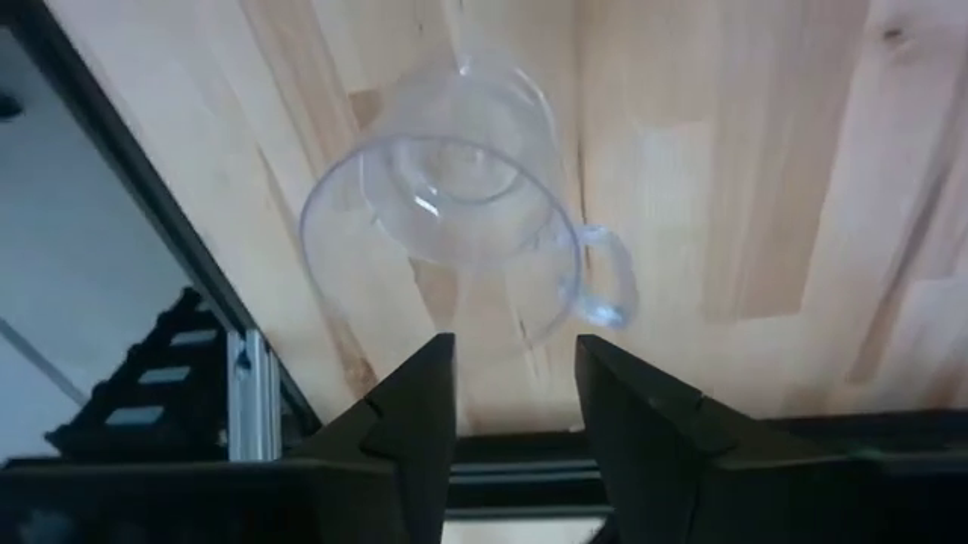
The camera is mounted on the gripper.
Q: With 10 inches more along my pointing direction, would I still be short of the handle seen at column 607, row 315?
1) No
2) Yes
A: 1
Q: What lateral correction lines the TCP up with the handle seen at column 607, row 315?
1) 1.9 inches to the right
2) 1.9 inches to the left
A: 1
